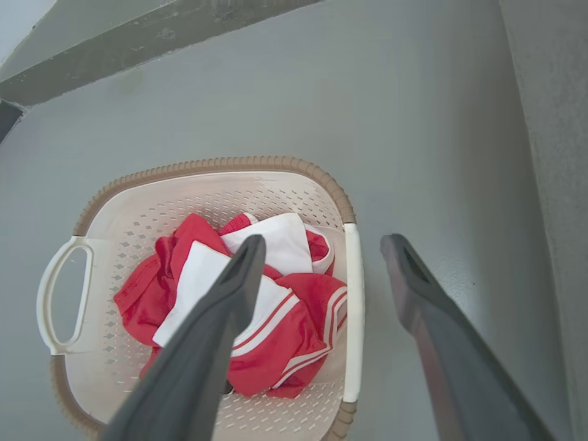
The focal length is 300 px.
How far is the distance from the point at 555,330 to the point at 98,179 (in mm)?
658

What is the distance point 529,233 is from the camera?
26.9 cm

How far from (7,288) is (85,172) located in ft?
0.87

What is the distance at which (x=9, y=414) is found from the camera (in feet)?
1.61

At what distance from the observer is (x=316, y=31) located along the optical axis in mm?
426

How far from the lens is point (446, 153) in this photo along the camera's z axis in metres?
0.32

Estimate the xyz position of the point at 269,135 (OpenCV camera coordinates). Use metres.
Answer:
(-0.031, -0.119, 0.415)

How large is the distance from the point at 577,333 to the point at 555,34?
178 mm

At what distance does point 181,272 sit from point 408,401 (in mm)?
264

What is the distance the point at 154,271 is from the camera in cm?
34.5

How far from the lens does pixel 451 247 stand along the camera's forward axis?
0.30 m

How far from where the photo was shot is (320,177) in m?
0.22

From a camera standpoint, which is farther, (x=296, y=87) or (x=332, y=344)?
(x=296, y=87)

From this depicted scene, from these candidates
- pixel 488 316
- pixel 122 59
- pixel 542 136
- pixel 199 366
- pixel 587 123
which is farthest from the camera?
pixel 122 59

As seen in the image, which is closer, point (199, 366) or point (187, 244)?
point (199, 366)

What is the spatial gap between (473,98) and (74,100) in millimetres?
724

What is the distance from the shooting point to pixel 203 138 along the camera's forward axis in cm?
46.2

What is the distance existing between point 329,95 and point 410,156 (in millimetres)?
140

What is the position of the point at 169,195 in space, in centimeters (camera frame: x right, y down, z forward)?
(-12.7, -2.6, 31.9)

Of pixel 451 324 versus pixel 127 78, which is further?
pixel 127 78

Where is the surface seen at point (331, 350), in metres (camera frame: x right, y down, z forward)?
(0.038, 0.126, 0.291)

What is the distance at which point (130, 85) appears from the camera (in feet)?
1.84

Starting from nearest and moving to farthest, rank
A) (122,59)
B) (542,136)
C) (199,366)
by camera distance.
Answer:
1. (199,366)
2. (542,136)
3. (122,59)
